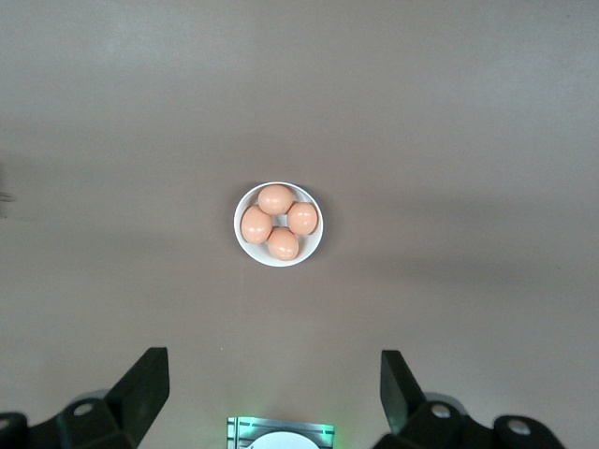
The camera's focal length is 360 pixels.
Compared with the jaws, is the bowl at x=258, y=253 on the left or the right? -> left
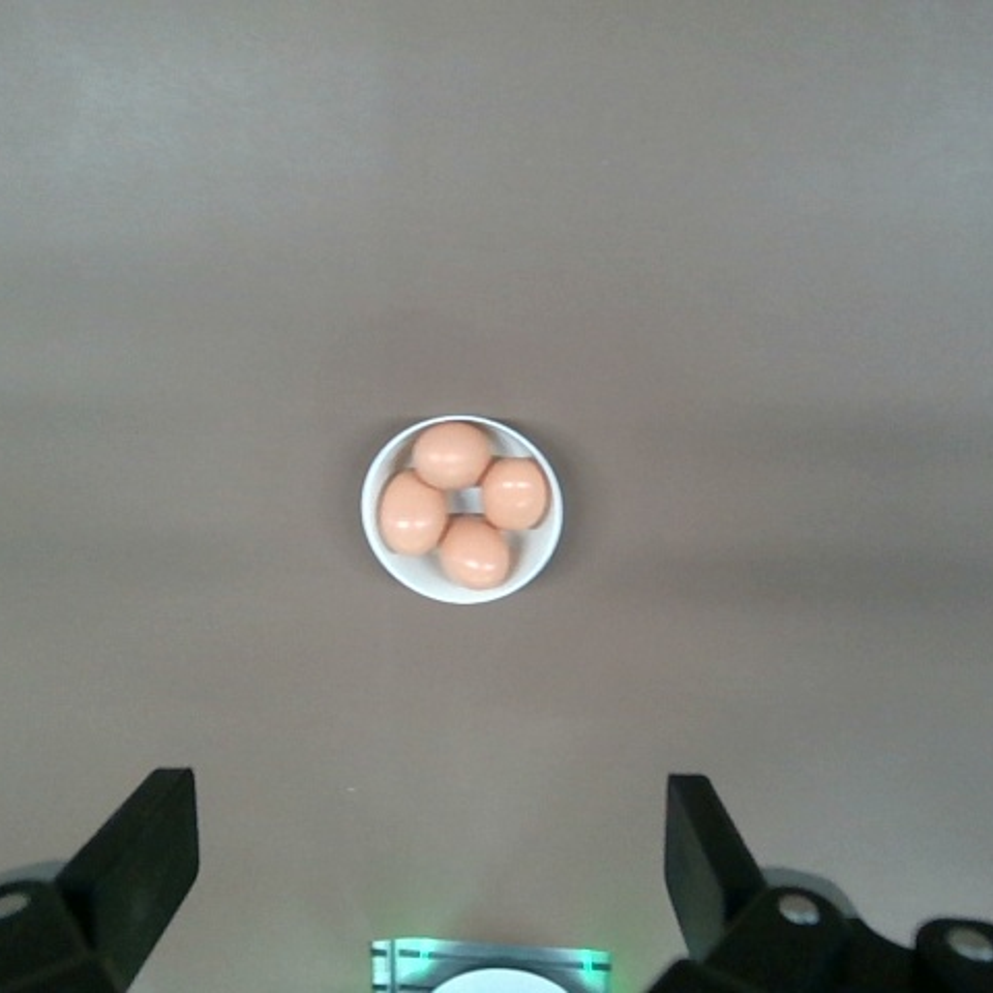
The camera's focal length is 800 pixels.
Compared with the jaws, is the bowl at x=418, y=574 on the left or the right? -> left
